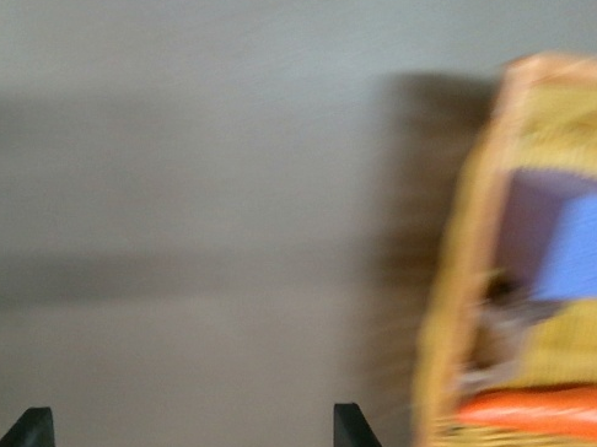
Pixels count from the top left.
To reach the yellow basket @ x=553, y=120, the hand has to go right.
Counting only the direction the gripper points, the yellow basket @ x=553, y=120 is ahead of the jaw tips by 4.8 inches.
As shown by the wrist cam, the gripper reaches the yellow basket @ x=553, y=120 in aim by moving up.
